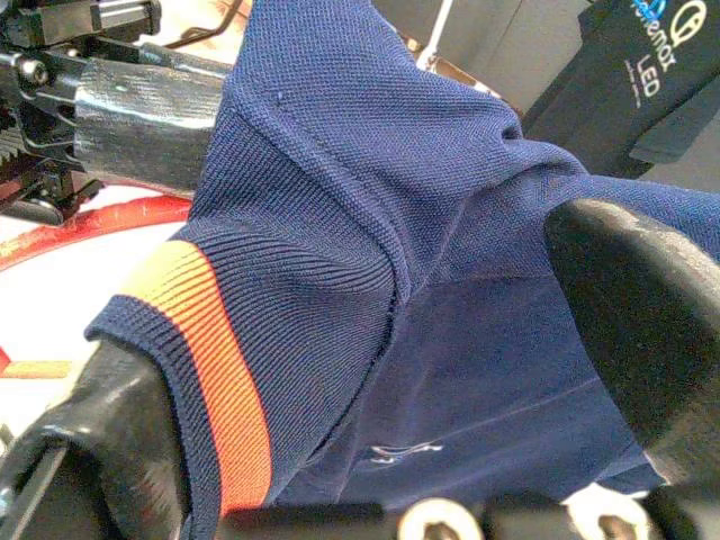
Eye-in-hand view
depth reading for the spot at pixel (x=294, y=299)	7.2 centimeters.
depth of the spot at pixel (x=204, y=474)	6.3 centimeters.
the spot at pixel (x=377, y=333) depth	8.9 centimeters.
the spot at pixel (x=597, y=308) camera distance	8.3 centimeters.
